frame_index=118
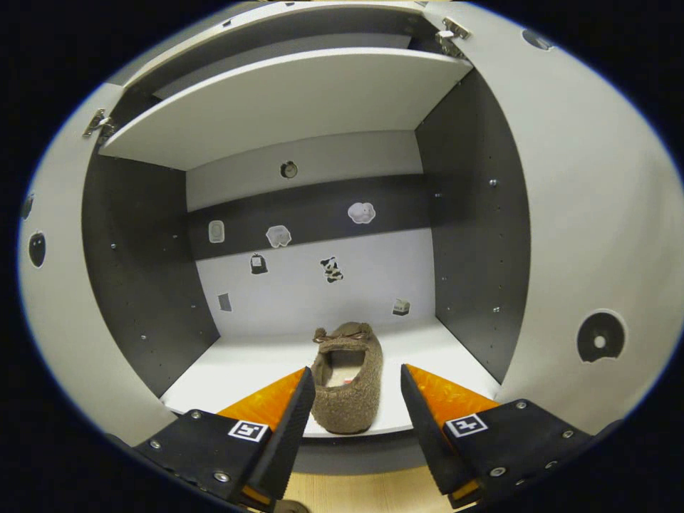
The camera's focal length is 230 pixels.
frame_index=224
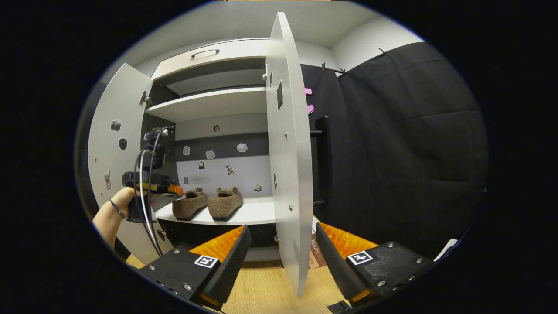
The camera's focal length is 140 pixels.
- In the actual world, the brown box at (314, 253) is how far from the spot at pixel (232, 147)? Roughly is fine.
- 26 inches
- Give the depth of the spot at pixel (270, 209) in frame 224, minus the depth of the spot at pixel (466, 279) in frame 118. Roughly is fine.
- 7 inches
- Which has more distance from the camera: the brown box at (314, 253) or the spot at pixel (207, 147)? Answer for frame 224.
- the spot at pixel (207, 147)
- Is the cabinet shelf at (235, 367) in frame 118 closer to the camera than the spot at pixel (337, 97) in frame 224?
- yes
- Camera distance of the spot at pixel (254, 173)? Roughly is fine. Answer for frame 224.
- 27 inches
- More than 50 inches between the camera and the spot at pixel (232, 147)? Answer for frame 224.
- no
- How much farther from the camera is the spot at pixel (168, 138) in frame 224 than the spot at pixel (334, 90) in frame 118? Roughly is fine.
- 12 inches
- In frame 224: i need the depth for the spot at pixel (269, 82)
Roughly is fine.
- 11 inches
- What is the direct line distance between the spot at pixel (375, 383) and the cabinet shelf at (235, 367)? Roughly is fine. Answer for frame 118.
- 11 inches
